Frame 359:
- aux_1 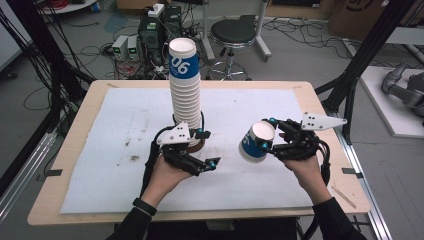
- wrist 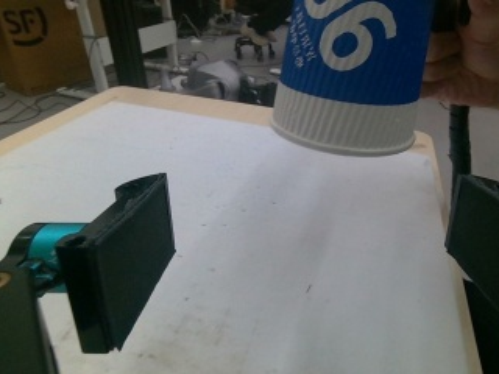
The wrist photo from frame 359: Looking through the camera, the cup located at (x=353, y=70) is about 14 cm away.
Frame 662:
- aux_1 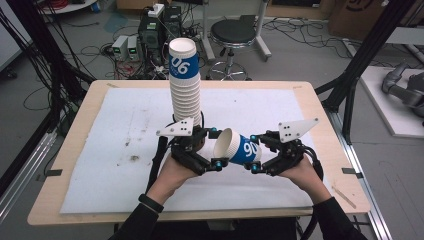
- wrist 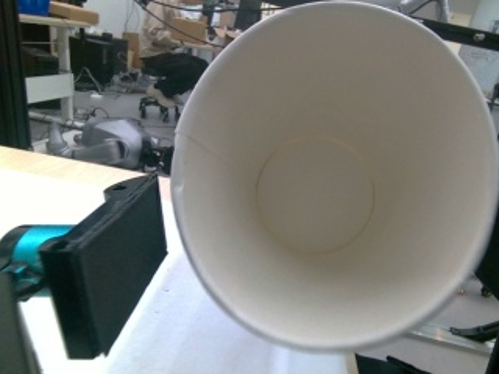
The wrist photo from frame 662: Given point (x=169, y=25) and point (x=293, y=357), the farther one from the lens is point (x=169, y=25).
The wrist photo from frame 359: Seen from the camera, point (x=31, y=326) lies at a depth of 5 cm.
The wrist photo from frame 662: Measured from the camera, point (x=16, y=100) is 117 cm away.
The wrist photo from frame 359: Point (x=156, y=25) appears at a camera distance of 234 cm.
